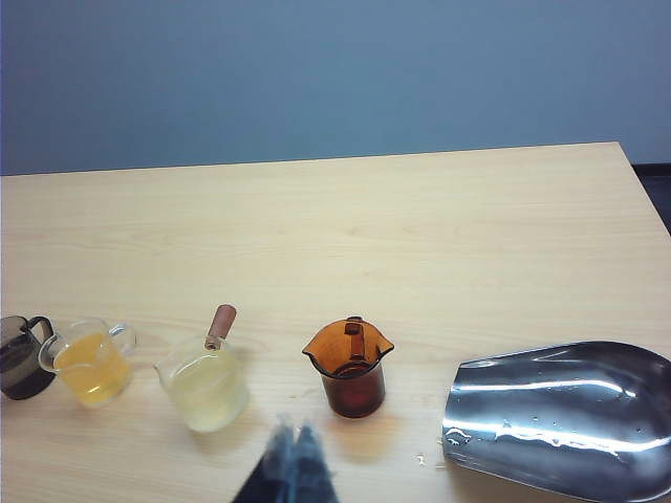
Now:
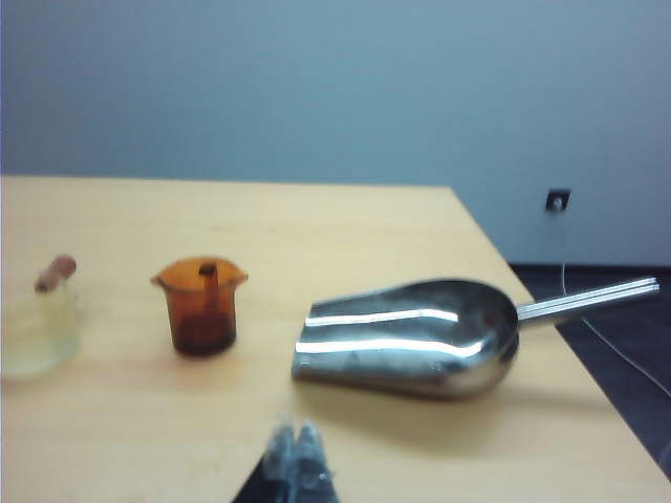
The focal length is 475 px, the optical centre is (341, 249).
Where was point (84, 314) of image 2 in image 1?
[247, 355]
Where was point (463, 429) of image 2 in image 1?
out of view
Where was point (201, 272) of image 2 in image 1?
[348, 332]
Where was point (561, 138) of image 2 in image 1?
out of view
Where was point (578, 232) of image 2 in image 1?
out of view
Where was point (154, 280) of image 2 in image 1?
[306, 352]
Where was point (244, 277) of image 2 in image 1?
[389, 346]
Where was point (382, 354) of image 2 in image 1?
[539, 435]
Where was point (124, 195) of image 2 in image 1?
[262, 187]
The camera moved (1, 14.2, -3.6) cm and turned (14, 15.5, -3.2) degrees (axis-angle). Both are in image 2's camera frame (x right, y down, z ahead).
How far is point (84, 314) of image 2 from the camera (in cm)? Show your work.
In image 1: (247, 355)
Lens distortion: small
With the camera's turn undone = (247, 355) rotated by (-14, -15.5, 3.2) degrees = (73, 496)
Parallax in y = 496 - 314 = 182 px
Pixels from centre = 496 - 249 = 247 px
Depth = (focal length × move down - pixels from centre × move ahead) / parallax = (475 × 14.2 - 247 × (-3.6)) / 182 = (6745 - (-889.2)) / 182 = 7634.2 / 182 = 41.9 cm
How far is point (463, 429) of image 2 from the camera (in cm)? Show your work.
In image 1: out of view, so can't triangulate
Estimated depth ≈ 31.9 cm
